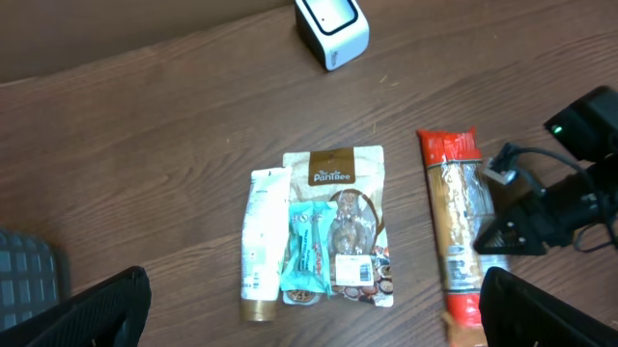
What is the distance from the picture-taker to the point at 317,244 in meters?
0.432

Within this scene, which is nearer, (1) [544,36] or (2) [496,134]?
(2) [496,134]

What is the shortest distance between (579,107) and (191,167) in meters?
0.520

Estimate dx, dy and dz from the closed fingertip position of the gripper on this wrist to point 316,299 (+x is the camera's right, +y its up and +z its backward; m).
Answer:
(0.009, -0.141, -0.340)

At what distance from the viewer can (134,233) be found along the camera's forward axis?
47.9 cm

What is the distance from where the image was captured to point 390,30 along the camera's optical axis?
580mm

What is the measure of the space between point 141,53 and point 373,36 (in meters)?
0.427

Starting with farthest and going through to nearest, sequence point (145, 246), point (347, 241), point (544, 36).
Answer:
point (544, 36), point (145, 246), point (347, 241)

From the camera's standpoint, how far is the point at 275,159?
0.511m

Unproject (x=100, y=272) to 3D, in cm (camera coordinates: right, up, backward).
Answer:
(-31.3, -14.7, -46.4)

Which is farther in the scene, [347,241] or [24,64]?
[24,64]

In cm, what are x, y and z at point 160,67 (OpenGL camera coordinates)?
(-27.0, 19.2, -56.2)

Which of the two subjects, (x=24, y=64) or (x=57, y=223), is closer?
(x=57, y=223)

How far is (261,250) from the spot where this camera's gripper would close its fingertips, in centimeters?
35.4

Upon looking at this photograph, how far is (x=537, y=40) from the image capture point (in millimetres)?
573

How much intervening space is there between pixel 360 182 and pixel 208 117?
0.923 ft

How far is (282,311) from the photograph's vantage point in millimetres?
447

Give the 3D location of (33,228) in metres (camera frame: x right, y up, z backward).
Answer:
(-0.431, -0.085, -0.482)

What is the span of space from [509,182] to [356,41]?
32.1cm

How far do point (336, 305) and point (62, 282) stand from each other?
401 millimetres

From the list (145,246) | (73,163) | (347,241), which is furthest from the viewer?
(73,163)

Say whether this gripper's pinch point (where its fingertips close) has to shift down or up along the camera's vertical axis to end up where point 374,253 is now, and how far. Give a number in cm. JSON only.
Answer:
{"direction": "down", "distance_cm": 7.6}

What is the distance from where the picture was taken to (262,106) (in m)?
0.538

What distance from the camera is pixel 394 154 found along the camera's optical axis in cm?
51.1

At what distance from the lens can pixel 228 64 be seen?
563 mm

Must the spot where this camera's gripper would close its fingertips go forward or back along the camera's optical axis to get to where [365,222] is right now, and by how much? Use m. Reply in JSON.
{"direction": "forward", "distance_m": 0.346}

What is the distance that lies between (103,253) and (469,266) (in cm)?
53.4
